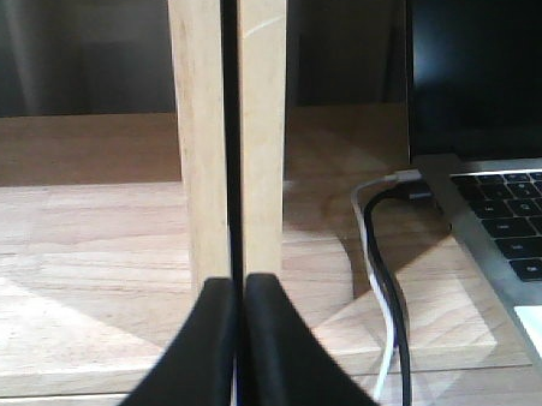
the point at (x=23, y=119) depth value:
0.536 m
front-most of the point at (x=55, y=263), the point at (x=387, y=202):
The point at (x=55, y=263)
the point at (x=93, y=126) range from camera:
0.521 m
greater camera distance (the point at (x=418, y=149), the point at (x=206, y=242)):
The point at (x=418, y=149)
